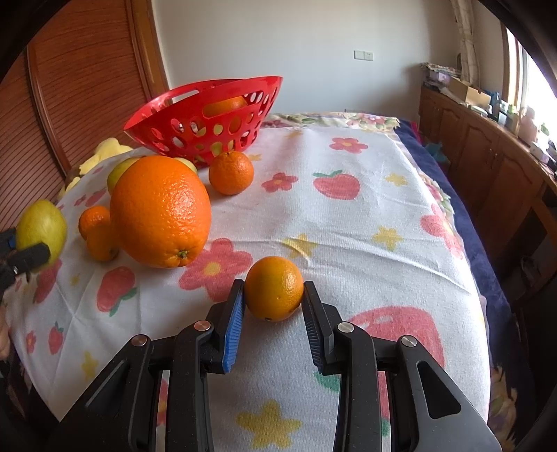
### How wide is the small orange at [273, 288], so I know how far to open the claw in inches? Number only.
1.2

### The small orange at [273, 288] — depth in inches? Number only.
3.9

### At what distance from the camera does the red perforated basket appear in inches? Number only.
7.2

